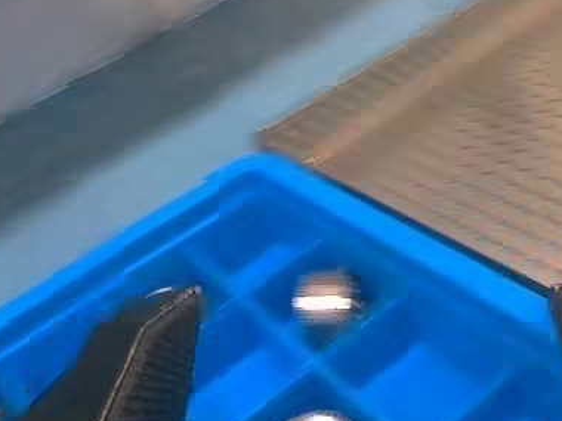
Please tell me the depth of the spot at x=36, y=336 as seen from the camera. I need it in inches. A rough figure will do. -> 11 in.
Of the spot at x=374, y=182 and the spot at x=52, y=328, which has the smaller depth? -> The spot at x=52, y=328.
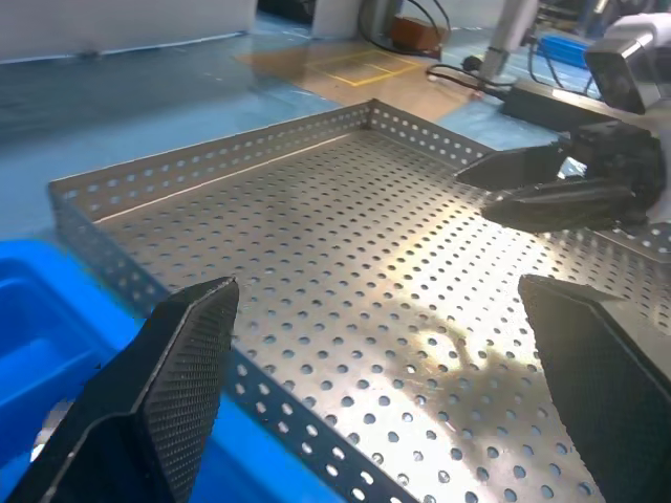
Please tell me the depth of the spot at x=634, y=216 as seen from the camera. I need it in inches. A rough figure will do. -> 9 in.
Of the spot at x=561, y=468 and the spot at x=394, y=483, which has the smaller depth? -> The spot at x=394, y=483.
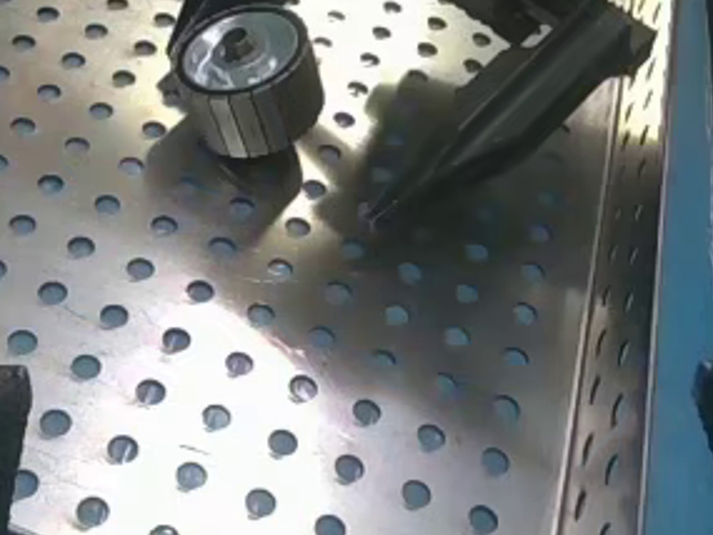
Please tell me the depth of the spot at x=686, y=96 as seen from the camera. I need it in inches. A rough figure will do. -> 13 in.
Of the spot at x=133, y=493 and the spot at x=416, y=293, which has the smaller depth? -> The spot at x=133, y=493.
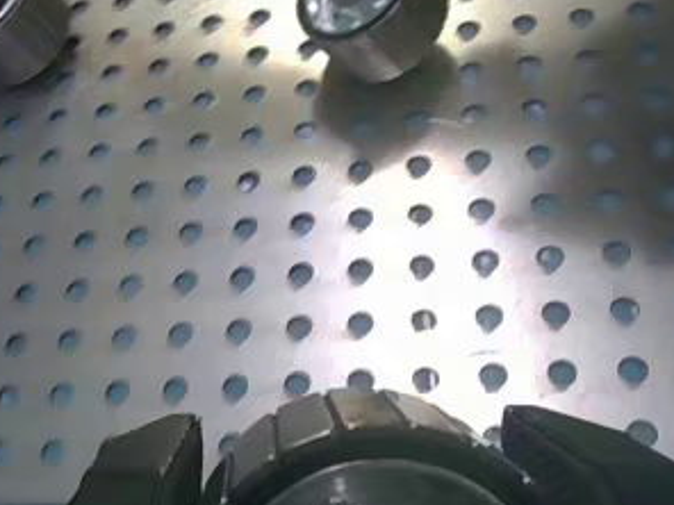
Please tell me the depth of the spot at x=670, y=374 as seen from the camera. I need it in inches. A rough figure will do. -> 8 in.
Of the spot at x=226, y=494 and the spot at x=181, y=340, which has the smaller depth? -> The spot at x=226, y=494.
